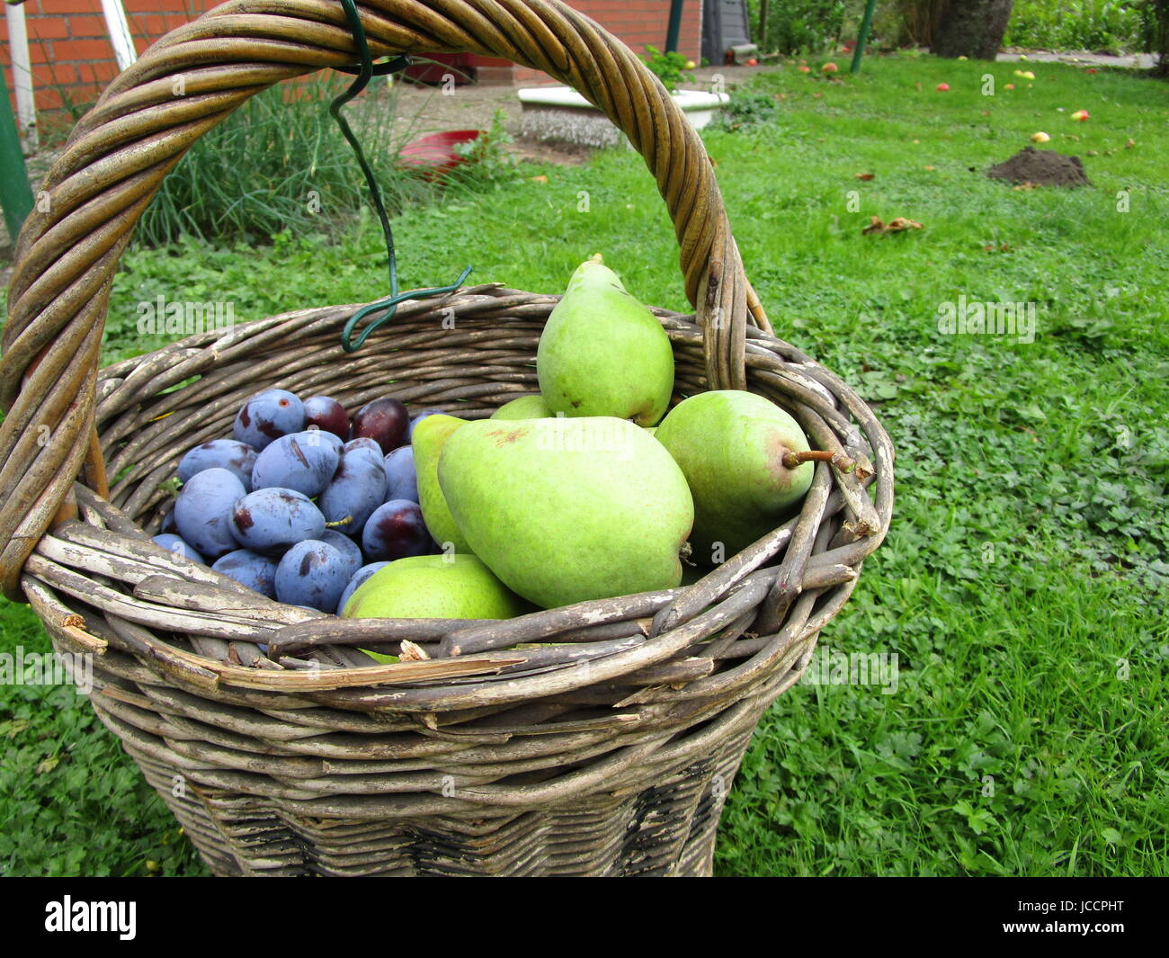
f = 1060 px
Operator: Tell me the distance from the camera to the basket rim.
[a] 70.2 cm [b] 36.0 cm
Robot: [b]
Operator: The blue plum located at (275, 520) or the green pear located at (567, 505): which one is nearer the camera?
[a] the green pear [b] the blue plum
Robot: [a]
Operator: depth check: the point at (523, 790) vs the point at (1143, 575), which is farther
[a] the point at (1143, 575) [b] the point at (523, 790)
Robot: [a]
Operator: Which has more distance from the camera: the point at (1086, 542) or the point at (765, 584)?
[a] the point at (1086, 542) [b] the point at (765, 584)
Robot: [a]
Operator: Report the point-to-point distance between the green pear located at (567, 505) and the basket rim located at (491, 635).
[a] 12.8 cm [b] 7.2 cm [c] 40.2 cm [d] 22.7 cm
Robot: [b]
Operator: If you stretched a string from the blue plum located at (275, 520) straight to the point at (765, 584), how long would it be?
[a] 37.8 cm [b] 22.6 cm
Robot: [b]
